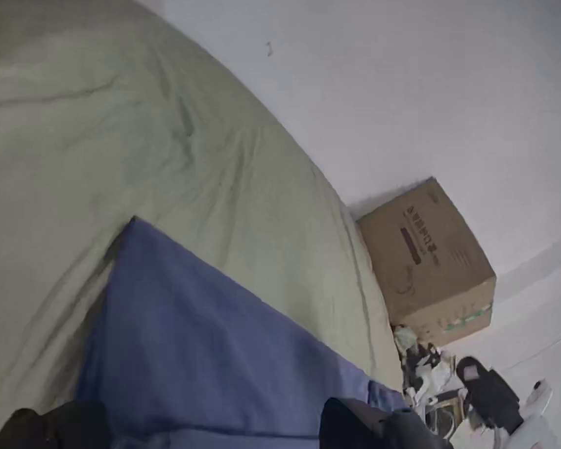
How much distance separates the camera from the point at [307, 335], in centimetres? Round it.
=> Approx. 33 cm.
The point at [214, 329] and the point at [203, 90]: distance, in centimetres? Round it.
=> Approx. 50 cm.
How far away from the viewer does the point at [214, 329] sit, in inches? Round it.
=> Approx. 8 in.
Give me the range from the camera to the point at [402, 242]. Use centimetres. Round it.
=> Approx. 123 cm.
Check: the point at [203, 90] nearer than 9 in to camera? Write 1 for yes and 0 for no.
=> 0
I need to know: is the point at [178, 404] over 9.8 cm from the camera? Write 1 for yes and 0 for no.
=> 1
